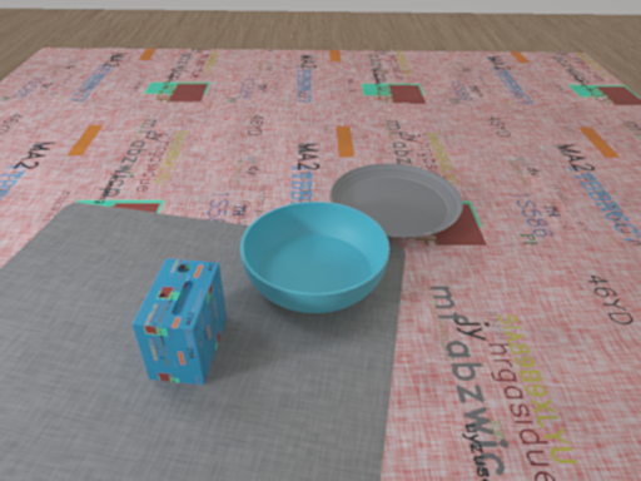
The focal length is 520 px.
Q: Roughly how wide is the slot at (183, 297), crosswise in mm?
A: 8
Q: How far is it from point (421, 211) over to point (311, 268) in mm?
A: 176
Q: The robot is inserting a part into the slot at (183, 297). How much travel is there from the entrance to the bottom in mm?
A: 5
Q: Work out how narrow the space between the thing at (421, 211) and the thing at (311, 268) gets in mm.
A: 9
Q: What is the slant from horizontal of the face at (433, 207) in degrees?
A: 0
